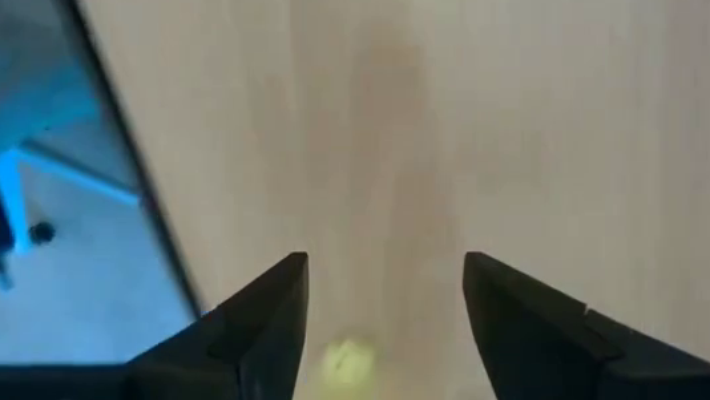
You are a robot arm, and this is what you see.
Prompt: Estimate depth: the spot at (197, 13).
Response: 5.4 in

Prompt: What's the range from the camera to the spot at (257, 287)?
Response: 3.2 in

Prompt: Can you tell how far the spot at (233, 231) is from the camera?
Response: 6.2 in

